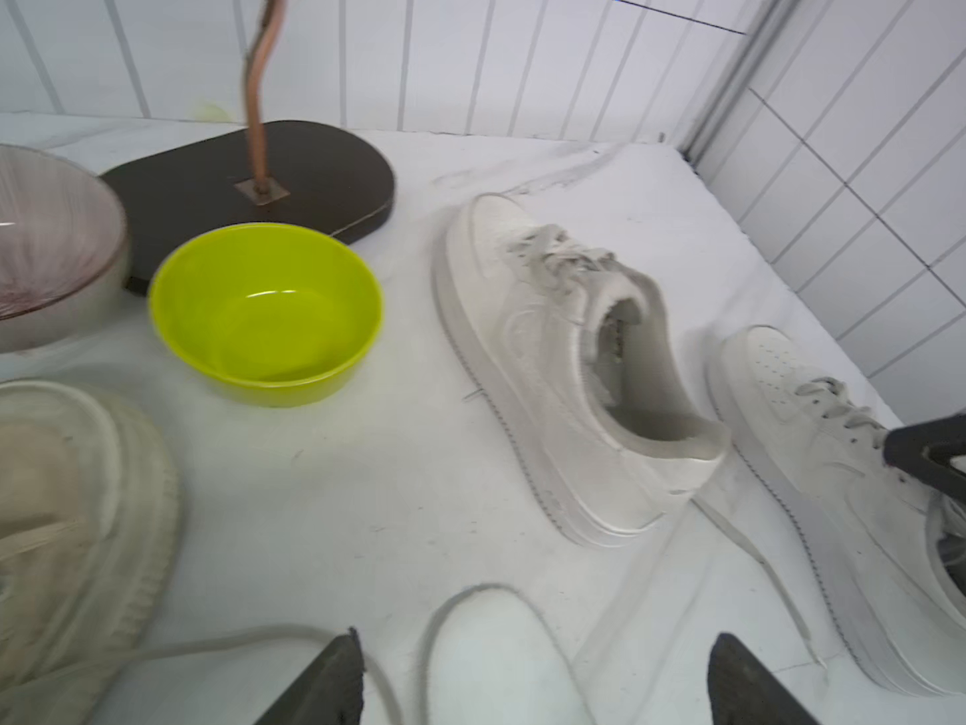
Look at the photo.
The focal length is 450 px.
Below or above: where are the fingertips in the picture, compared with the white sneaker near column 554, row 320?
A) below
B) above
A
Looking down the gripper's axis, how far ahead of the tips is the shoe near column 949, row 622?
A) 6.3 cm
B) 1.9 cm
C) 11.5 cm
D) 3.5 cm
C
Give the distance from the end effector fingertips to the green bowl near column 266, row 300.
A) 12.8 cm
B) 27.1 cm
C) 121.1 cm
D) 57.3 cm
B
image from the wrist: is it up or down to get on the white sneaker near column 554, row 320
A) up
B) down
A
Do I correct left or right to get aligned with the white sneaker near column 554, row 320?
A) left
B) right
B
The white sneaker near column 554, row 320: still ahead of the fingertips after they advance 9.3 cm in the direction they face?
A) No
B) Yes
B
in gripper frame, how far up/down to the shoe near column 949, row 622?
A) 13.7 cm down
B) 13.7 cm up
A
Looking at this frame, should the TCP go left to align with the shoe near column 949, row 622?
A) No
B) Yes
A
